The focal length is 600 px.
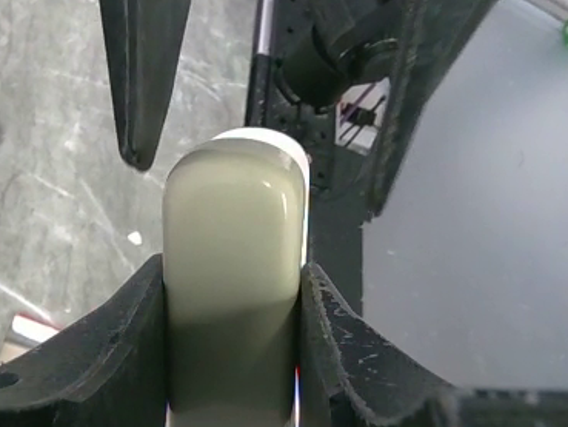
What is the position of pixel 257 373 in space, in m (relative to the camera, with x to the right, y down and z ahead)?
(-0.006, 0.033, 0.126)

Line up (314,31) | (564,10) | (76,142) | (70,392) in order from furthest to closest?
(564,10) → (314,31) → (76,142) → (70,392)

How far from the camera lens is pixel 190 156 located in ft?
0.391

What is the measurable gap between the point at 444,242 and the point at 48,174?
356 millimetres

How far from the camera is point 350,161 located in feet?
1.784

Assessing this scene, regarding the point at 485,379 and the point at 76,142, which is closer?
the point at 76,142

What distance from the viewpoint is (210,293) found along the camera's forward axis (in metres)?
0.122

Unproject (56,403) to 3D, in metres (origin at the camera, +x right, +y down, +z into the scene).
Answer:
(-0.024, 0.020, 0.063)

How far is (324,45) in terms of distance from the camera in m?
0.486

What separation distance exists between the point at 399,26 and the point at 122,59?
0.332 metres

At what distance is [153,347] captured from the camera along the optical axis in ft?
0.362

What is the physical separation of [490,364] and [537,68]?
0.416m

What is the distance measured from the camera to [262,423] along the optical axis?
12.9cm

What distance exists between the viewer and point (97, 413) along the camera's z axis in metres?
0.076

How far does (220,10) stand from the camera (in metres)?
0.539

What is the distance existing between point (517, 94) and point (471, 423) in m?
0.756

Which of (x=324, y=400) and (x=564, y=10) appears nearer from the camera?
(x=324, y=400)

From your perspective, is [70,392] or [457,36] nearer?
[70,392]

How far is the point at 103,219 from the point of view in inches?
16.36

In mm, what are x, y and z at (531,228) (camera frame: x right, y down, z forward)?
(263, 16, 646)

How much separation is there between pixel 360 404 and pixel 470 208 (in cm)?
57.1

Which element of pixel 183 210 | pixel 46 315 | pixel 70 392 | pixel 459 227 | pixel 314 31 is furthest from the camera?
pixel 459 227

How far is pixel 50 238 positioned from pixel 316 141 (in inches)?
9.41
